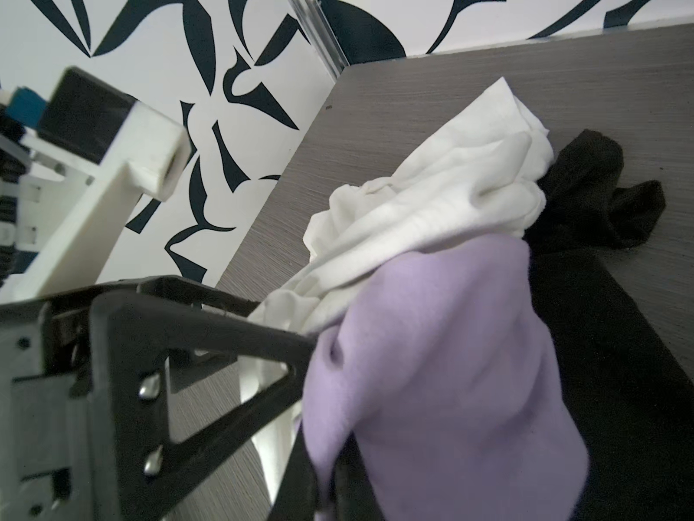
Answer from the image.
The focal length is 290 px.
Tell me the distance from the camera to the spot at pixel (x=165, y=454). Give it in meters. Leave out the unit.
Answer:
0.083
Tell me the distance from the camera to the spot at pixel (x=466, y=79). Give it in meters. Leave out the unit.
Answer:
0.402
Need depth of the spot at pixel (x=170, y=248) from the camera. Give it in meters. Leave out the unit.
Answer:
0.500
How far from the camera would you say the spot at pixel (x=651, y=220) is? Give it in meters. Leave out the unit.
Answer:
0.230
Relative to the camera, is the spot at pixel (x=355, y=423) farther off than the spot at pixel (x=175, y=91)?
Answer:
no
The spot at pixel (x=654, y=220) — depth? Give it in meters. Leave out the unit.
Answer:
0.230
